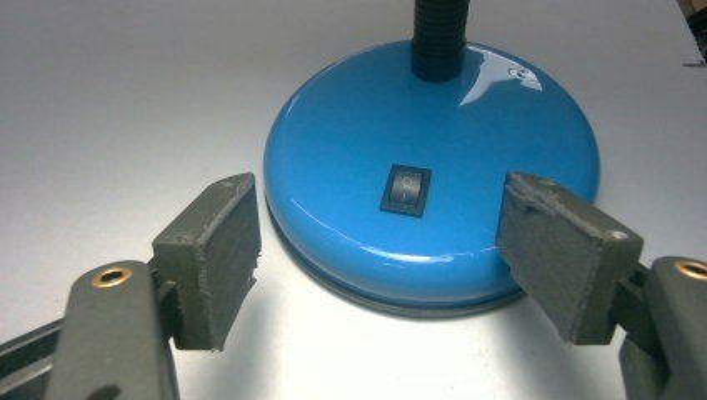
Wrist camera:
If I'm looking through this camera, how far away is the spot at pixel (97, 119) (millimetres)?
217 millimetres.

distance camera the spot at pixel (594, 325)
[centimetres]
7.3 centimetres.

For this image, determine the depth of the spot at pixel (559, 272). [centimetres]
7.8 centimetres.

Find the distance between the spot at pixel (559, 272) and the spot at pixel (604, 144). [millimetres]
124 millimetres.

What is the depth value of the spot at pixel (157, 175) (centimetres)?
18.5 centimetres.

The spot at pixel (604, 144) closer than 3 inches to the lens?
No.

